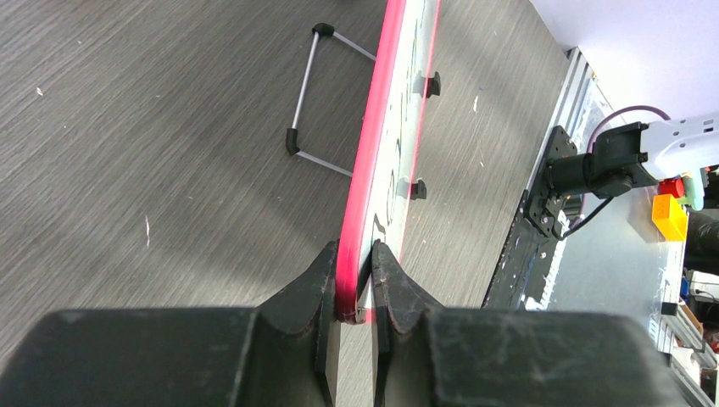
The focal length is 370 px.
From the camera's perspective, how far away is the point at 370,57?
1.420 feet

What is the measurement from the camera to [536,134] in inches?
24.06

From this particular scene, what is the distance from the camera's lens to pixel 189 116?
0.32 meters

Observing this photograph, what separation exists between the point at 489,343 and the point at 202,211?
0.32 metres

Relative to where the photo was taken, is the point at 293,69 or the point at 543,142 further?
the point at 543,142

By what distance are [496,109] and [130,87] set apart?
1.563 feet

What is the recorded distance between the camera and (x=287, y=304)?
0.271 ft

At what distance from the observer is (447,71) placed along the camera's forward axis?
0.51m

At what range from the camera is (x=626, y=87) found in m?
0.74

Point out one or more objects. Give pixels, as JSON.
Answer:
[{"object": "wire stand", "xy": [305, 80]}]

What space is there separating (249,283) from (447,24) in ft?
1.44

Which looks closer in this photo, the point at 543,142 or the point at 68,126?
the point at 68,126

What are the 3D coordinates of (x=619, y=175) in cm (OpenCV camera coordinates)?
(35.1, -4.0, 48.9)

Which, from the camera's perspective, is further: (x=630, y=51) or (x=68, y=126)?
(x=630, y=51)

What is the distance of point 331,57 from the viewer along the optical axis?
1.325 feet

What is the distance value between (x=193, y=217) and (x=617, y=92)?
856 millimetres

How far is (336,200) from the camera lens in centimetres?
38.6

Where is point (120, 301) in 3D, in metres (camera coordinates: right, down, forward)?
(-0.180, 0.072, 0.274)
